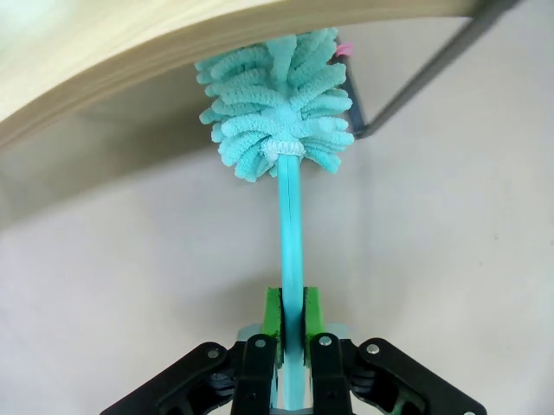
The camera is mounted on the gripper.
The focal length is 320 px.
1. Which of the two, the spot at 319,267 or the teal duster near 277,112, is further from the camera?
The spot at 319,267 is deeper.
